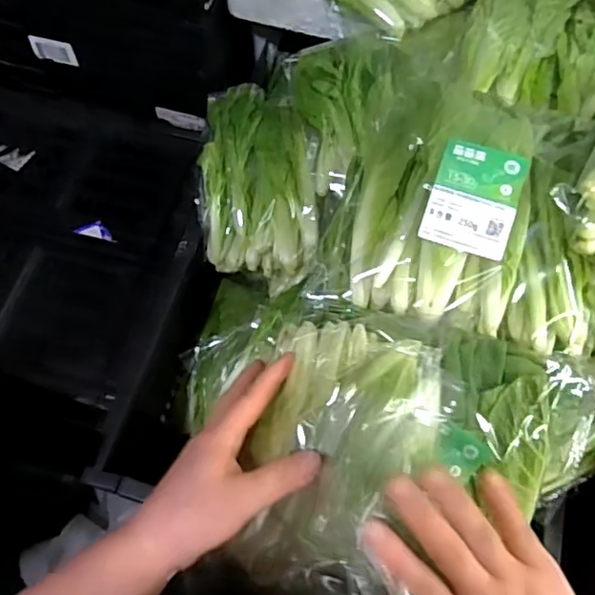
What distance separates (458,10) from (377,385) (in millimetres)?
426

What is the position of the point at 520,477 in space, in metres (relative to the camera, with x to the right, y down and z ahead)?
(0.156, 0.126, 0.407)

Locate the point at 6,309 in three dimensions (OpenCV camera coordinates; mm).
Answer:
(-364, 15, 726)

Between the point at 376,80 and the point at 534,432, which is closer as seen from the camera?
the point at 534,432

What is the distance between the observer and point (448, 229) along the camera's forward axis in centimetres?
41.2

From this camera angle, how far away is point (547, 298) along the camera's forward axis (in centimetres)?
41.6

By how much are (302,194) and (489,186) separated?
0.201 metres

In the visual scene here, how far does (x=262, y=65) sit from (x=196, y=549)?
21.19 inches

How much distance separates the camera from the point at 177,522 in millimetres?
336

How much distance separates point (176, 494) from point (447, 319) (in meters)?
0.226

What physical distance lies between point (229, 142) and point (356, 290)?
0.814 ft

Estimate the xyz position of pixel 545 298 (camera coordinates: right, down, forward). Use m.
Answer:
(0.177, 0.001, 0.416)

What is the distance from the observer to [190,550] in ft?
1.109

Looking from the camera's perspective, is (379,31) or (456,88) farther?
(379,31)

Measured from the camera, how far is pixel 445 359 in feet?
1.344

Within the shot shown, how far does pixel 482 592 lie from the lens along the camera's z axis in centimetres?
31.2

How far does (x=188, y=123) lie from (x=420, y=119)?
1.568 feet

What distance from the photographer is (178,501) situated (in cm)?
34.3

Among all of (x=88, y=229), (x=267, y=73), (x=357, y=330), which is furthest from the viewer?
(x=88, y=229)

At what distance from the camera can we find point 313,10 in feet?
2.107

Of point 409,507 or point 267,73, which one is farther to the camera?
point 267,73

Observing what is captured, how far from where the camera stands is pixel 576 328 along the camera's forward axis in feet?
1.369

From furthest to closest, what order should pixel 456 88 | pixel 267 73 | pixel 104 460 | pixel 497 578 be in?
pixel 267 73 > pixel 104 460 > pixel 456 88 > pixel 497 578
